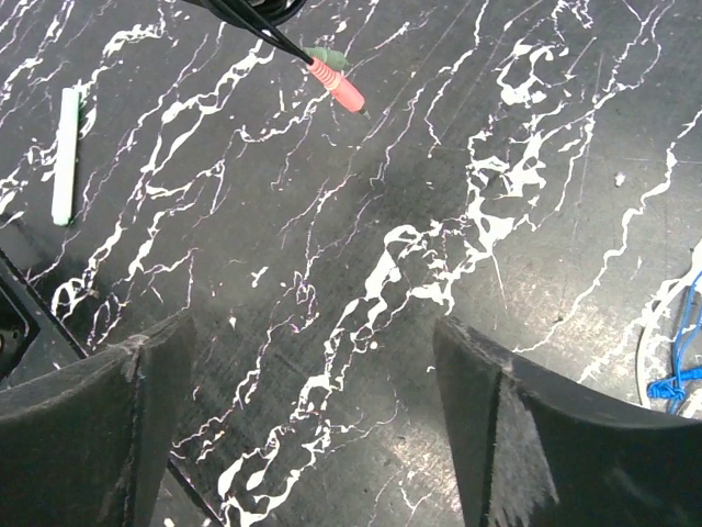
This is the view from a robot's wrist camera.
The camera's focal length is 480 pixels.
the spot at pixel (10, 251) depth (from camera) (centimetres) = 39.9
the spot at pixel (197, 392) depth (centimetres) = 31.2
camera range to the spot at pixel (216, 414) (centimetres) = 30.4
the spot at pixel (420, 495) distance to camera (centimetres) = 25.6
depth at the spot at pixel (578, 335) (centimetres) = 24.8
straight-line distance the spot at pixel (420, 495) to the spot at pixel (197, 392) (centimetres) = 15.6
